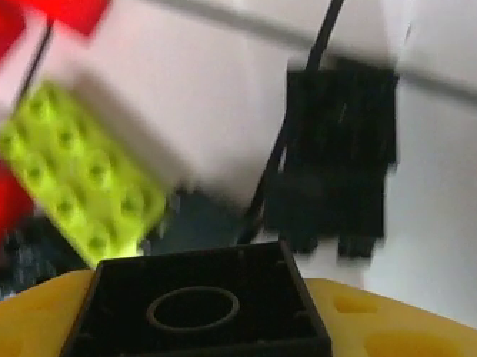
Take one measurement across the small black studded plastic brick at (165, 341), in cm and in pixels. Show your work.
Physical span ≈ 3.1 cm
Edges: (67, 341), (329, 341)
Span in pixels = 329 − 67 = 262 px
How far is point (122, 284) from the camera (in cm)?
8.5
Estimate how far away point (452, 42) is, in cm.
17.5
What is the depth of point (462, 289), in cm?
16.3
